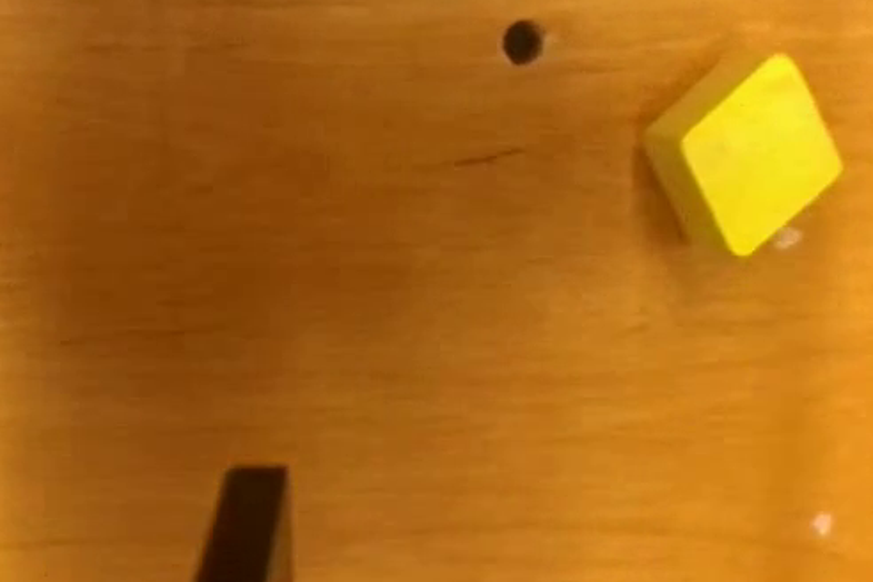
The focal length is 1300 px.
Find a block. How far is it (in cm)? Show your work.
Position in the image: (751, 157)
Endpoints: (674, 213), (811, 92)
Size in pixels = sqrt((811 - 674)**2 + (213 - 92)**2) = 183 px
True size ~ 3.7 cm
Depth = focal length * true size / size in pixels = 1300 * 3.7 / 183 = 26.3 cm
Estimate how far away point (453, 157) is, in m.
0.292
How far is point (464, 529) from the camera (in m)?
0.309
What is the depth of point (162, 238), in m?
0.290
